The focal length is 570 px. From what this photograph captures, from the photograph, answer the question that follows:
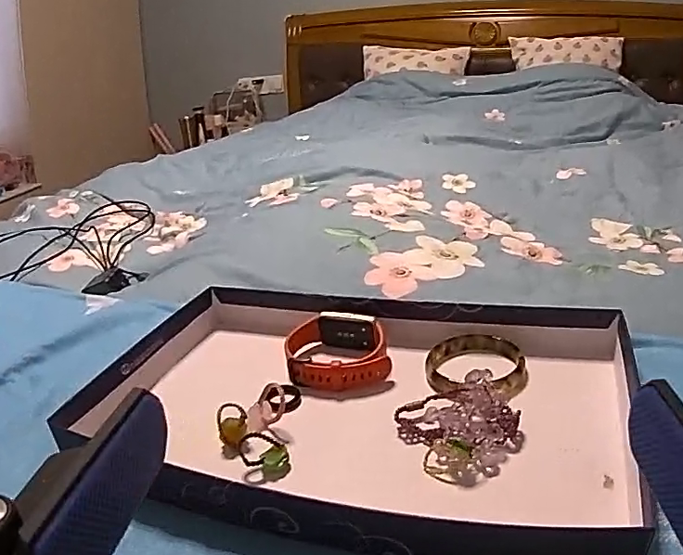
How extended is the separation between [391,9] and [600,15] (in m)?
0.878

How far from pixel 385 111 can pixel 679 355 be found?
1.633 metres

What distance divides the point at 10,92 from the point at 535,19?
2342 millimetres

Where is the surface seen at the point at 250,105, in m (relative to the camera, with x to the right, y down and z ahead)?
(-0.457, -0.832, 2.676)

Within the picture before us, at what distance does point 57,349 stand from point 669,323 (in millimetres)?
561

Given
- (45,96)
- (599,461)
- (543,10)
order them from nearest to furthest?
(599,461)
(543,10)
(45,96)

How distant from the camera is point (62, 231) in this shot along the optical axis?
1022mm

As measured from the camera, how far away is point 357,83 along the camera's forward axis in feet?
7.004

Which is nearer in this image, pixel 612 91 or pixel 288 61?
pixel 612 91

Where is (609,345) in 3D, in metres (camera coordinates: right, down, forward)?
(0.170, 0.046, 0.336)

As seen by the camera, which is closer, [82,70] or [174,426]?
[174,426]

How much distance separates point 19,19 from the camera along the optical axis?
2.076 metres

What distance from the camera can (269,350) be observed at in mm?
397

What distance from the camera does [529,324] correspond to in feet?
1.168

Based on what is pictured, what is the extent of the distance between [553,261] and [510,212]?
224mm

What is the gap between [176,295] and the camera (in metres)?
0.640

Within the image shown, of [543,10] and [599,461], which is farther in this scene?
[543,10]

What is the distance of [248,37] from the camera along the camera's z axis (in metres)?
2.583

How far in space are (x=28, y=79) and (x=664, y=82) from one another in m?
2.709

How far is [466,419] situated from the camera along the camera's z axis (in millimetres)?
292

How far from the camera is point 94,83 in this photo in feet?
8.428

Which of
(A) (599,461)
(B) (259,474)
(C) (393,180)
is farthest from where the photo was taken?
(C) (393,180)

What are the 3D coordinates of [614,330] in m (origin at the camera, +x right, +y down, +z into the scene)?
(0.174, 0.037, 0.335)
